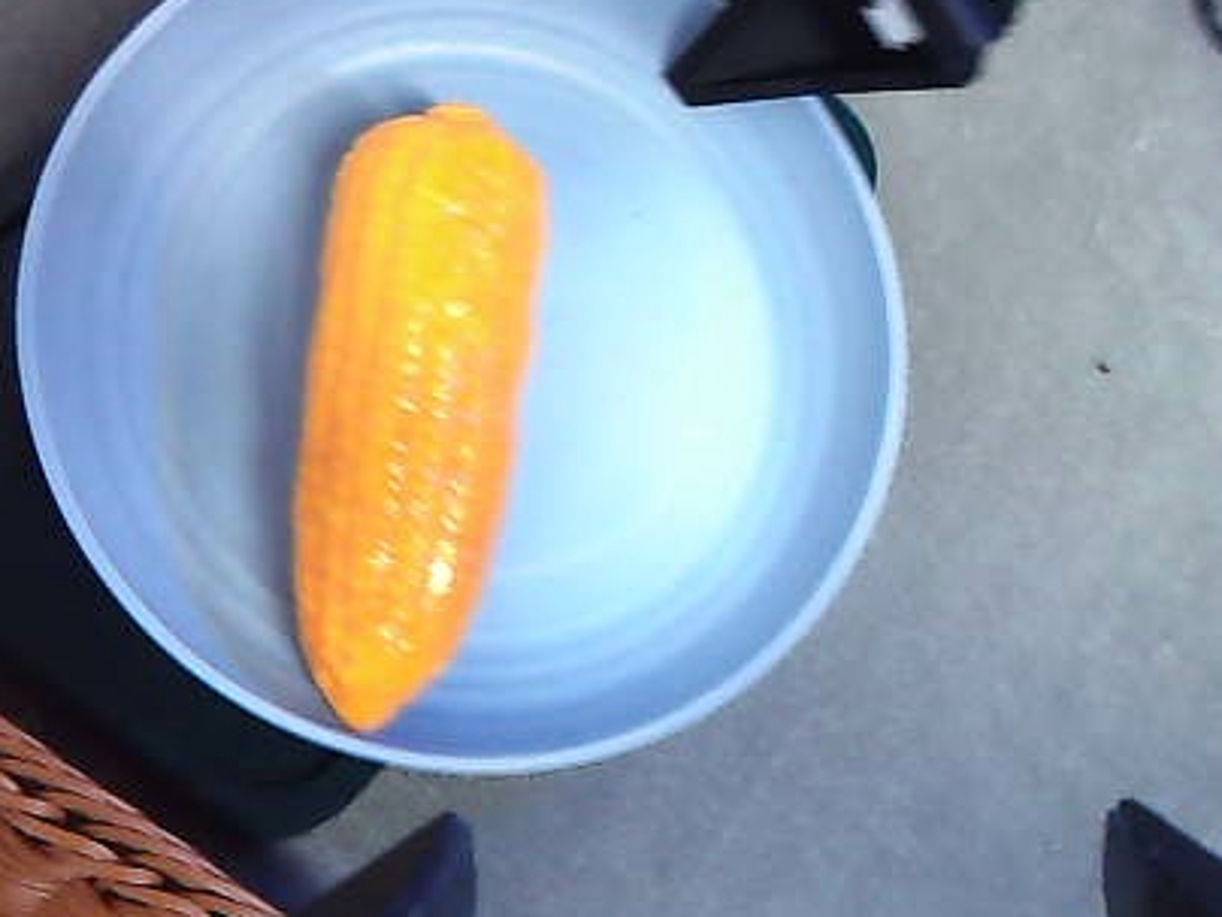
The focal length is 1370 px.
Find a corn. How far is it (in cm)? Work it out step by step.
Pixel: (424, 319)
Edges: (368, 726), (453, 105)
Size in the image = √((453 − 368)² + (726 − 105)²) = 627 px
True size ≈ 14.4 cm
Depth = focal length × true size ÷ size in the image = 1370 × 14.4 ÷ 627 = 31.5 cm
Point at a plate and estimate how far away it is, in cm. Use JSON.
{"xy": [715, 400], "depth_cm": 37.3}
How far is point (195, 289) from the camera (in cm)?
32.9
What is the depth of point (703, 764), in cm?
37.5
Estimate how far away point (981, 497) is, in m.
0.423
